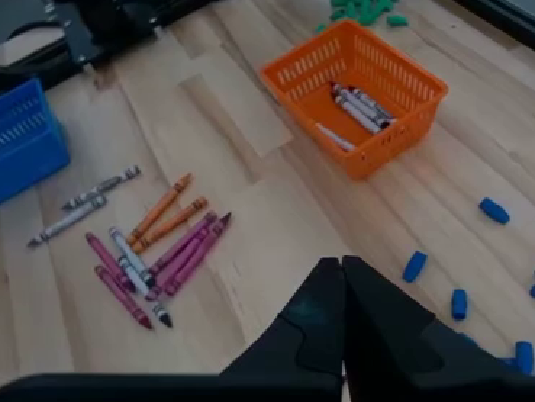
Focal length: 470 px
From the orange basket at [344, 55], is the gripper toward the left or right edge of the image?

left

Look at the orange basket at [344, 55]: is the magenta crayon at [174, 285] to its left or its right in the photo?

left

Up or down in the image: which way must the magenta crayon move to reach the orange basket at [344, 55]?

up

